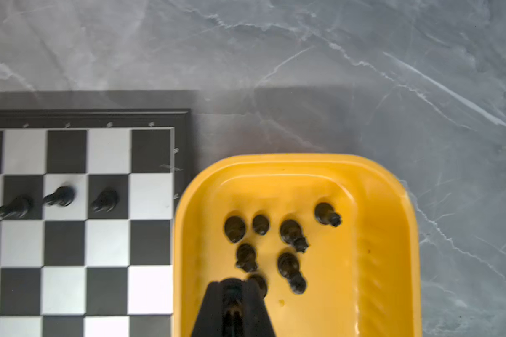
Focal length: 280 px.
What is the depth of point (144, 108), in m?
0.240
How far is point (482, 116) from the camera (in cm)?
25.9
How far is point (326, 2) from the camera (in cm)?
26.5
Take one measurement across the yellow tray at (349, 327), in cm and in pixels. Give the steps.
Physical span ≈ 16.2 cm
Edge pixels: (174, 274), (419, 274)
Apparent span = 419 − 174 = 245 px
